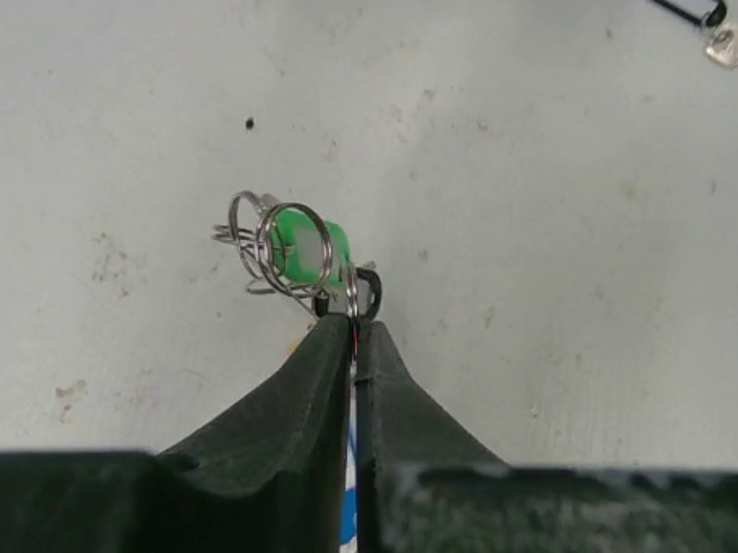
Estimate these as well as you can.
From where the picture was taken, the spot at pixel [518, 258] is about 14 in away.
The estimated distance from the spot at pixel [77, 237] to the spot at pixel [117, 52] is 4 in.
From the viewpoint of this photo, the spot at pixel [117, 52] is 16 in away.
The actual distance between the spot at pixel [518, 258] and the spot at pixel [161, 41] is close to 9 in.
Between the spot at pixel [380, 20] and the spot at pixel [281, 180], the distance is 4 in.
The distance from the camera to the spot at pixel [380, 20] comes out to 15 in.
From the viewpoint of this photo, the spot at pixel [187, 289] is 14 in away.
